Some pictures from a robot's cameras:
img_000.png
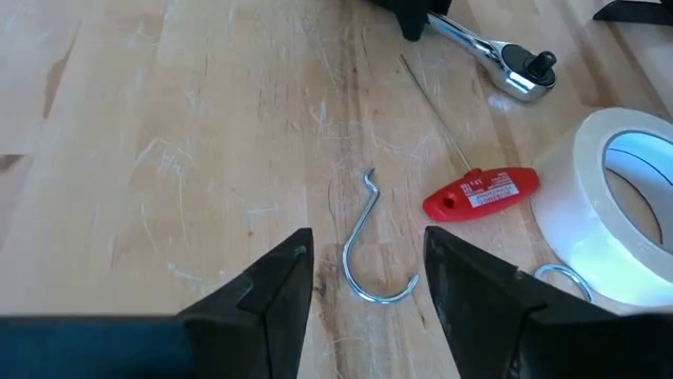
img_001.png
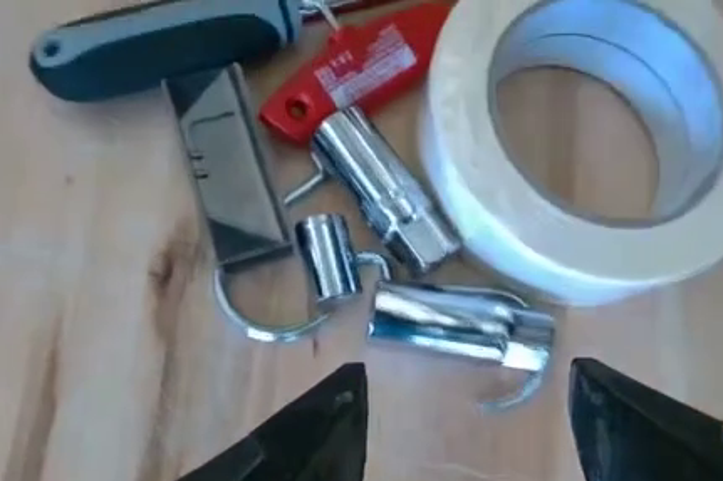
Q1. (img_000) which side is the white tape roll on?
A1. right

